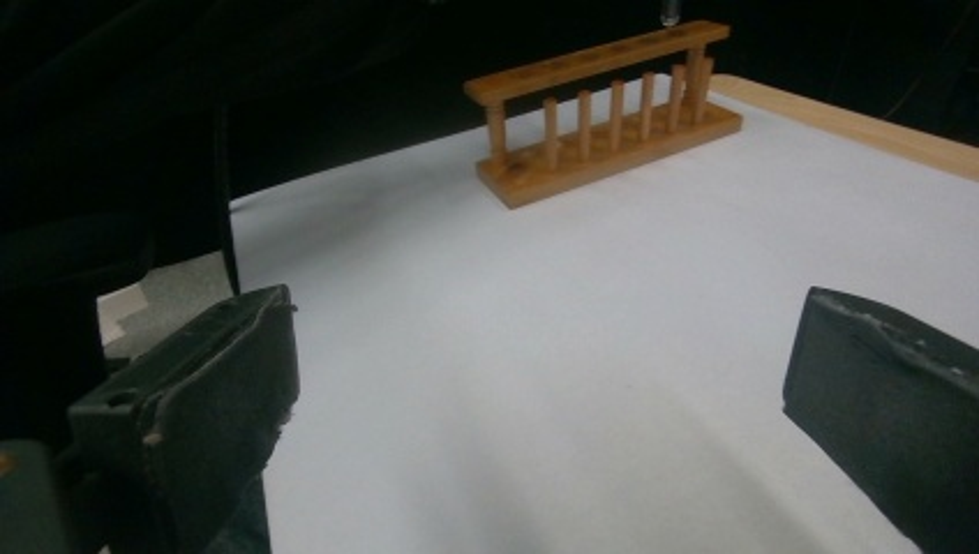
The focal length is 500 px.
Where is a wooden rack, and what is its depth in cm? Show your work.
Location: (527, 174)
Endpoints: (589, 48), (621, 169)
Apparent size = sqrt((621 - 589)^2 + (169 - 48)^2) = 125 px
Physical size ≈ 10.1 cm
Distance = focal length * physical size / apparent size = 500 * 10.1 / 125 = 40.4 cm
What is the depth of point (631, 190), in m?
0.400
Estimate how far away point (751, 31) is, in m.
1.329
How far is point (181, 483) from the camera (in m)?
0.060
